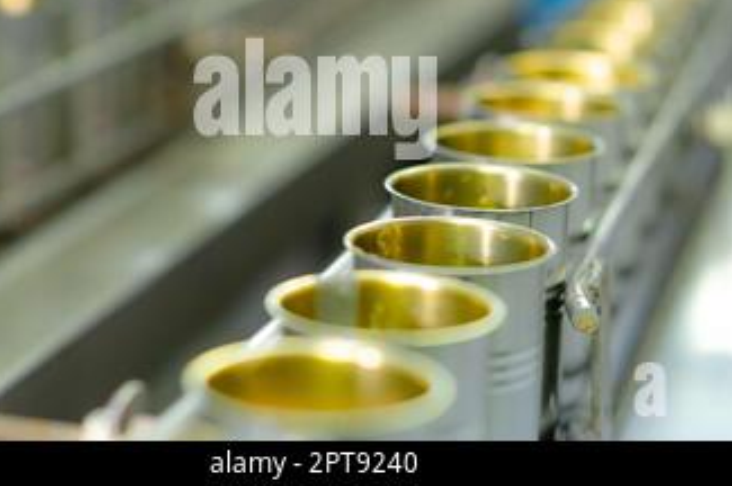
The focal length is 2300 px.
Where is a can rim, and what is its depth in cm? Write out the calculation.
Position in the image: (323, 417)
Edges: (183, 376), (453, 397)
Apparent size = sqrt((453 - 183)^2 + (397 - 376)^2) = 271 px
Physical size: about 7.8 cm
Distance from the camera = focal length * physical size / apparent size = 2300 * 7.8 / 271 = 66.2 cm
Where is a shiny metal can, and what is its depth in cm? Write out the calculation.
Position in the image: (318, 390)
Edges: (183, 385), (451, 394)
Apparent size = sqrt((451 - 183)^2 + (394 - 385)^2) = 268 px
Physical size: about 8.1 cm
Distance from the camera = focal length * physical size / apparent size = 2300 * 8.1 / 268 = 69.5 cm
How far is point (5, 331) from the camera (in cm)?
107.1
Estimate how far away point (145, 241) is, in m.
1.244
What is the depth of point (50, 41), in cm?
122.9
